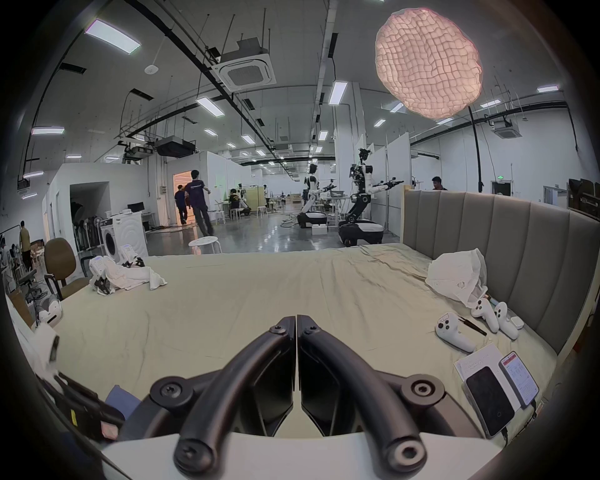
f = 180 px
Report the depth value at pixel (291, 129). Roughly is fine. 22 ft
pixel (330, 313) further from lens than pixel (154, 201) no
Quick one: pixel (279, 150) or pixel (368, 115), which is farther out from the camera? pixel (279, 150)
